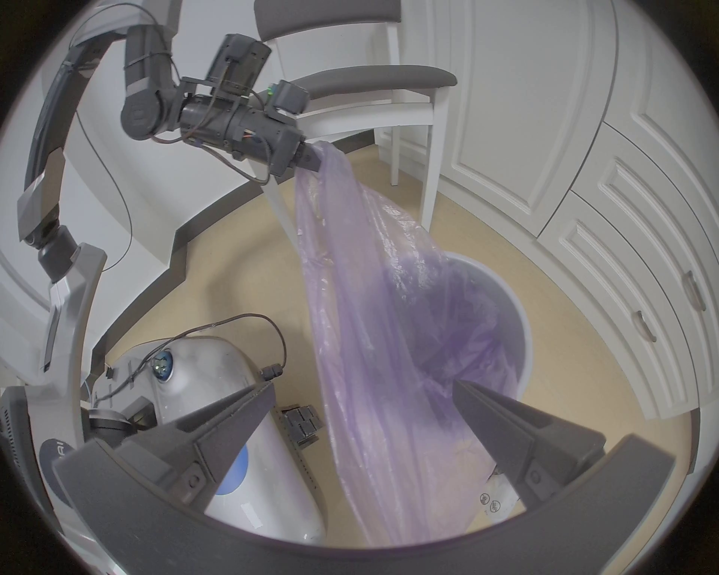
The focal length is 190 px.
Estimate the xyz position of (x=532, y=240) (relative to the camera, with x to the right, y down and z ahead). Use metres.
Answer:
(0.513, -0.140, 0.449)

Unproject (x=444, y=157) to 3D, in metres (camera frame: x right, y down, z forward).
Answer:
(0.291, -0.446, 0.553)

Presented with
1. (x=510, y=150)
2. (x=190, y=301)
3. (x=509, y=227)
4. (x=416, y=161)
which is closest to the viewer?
(x=510, y=150)

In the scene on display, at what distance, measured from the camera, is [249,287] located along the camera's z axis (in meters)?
0.575

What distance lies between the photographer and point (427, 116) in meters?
0.249

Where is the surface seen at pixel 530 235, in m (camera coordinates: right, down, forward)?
(0.504, -0.155, 0.446)

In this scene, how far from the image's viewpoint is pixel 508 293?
212 mm

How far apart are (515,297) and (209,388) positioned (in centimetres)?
39.7

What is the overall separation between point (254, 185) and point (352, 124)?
801mm

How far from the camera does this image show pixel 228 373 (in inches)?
8.01

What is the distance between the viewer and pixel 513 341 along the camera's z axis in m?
0.200

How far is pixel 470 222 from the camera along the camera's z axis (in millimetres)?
594

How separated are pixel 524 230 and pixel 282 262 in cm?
76.3

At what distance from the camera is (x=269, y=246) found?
25.87 inches

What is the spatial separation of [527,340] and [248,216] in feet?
3.331

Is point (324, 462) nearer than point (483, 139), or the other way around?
point (324, 462)

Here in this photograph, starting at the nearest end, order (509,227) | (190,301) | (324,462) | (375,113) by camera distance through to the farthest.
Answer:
(375,113) < (324,462) < (509,227) < (190,301)

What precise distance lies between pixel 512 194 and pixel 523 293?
0.924 ft

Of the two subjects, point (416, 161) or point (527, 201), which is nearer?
point (527, 201)

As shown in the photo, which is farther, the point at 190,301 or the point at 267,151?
the point at 190,301

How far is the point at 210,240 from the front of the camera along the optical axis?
75.5 cm

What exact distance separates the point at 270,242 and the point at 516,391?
766mm

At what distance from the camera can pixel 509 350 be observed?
0.204 metres
